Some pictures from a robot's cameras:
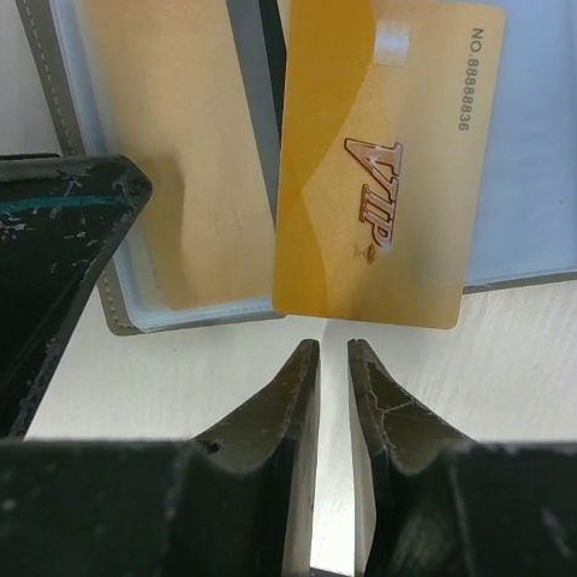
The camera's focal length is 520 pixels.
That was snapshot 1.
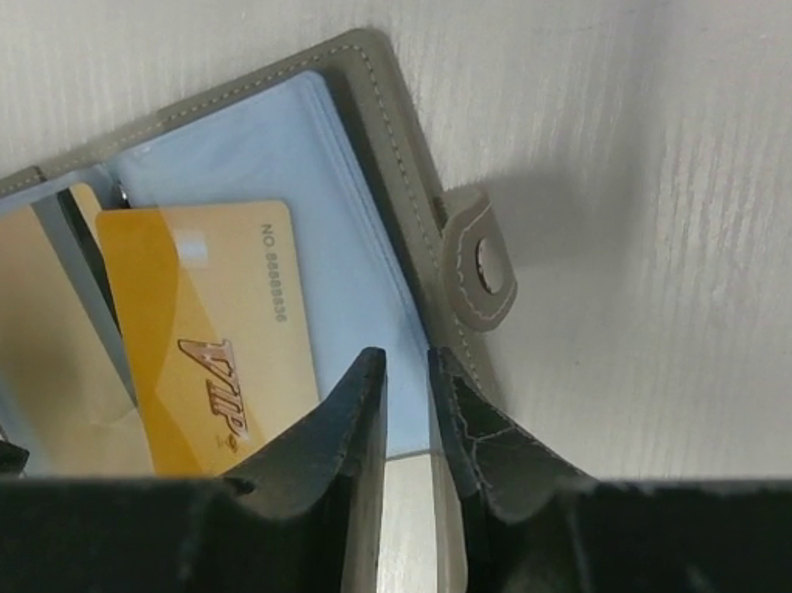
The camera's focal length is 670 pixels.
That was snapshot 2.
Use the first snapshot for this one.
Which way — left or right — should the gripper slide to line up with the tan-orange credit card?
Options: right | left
right
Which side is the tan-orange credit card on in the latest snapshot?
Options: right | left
left
